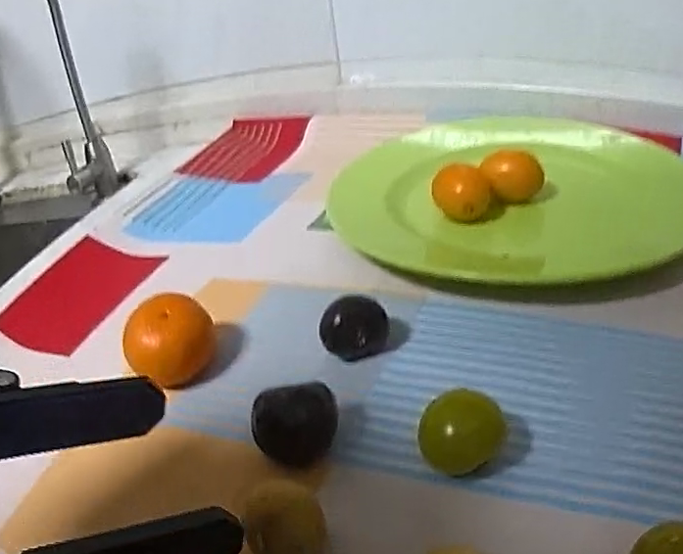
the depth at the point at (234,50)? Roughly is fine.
21 inches.
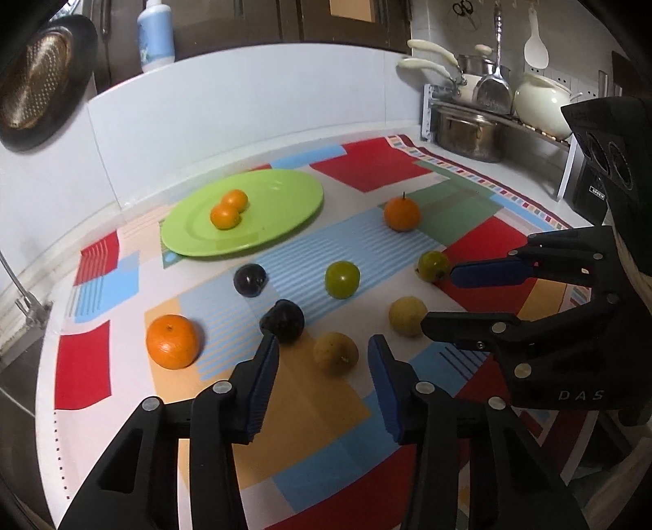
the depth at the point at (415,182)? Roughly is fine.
14 inches.
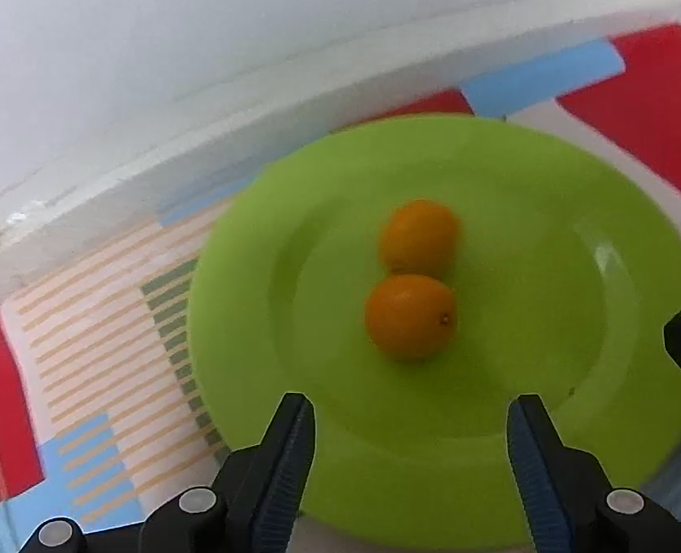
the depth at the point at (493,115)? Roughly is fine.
11 inches.
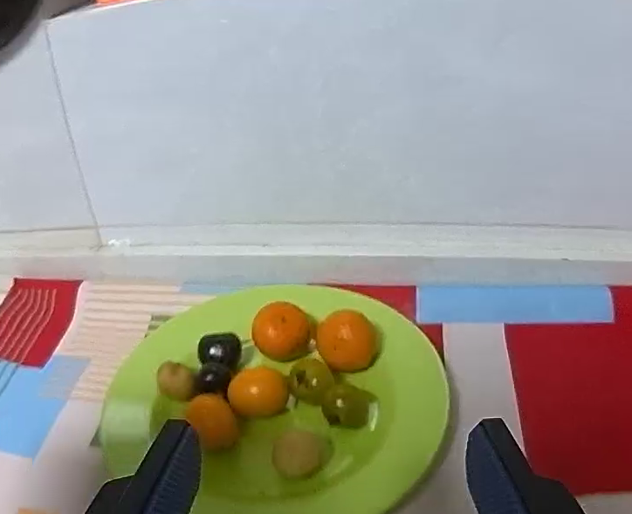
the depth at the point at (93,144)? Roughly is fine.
16 inches.
